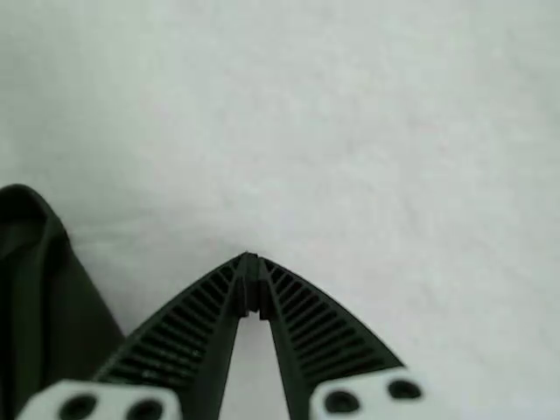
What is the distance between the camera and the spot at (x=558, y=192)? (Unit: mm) 130 mm
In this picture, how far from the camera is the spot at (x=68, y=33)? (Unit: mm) 136 mm
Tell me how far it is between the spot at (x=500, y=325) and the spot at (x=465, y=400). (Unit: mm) 31 mm
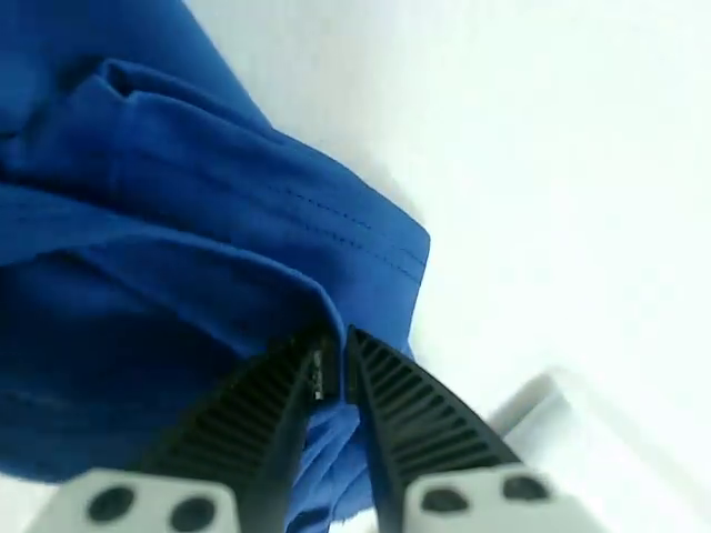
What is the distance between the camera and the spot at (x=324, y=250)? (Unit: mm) 143 mm
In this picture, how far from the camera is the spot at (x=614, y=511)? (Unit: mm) 184 mm
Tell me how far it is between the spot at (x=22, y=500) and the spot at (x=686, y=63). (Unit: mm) 260 mm
